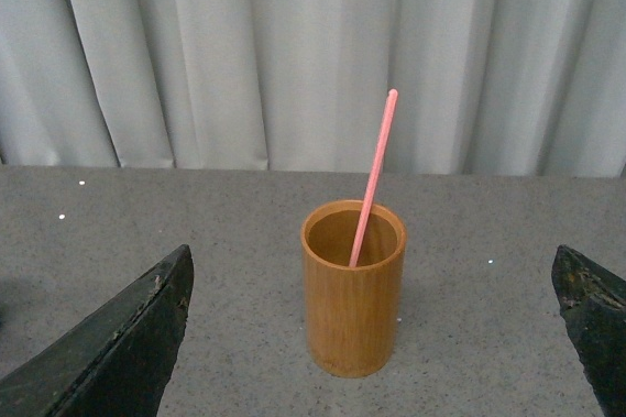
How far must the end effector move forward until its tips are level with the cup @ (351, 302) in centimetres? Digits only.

15.1

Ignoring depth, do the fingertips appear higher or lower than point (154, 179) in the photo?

lower

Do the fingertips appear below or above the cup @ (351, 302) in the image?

above

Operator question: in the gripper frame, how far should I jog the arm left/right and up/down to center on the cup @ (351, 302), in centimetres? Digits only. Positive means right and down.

(0.9, 18.4)

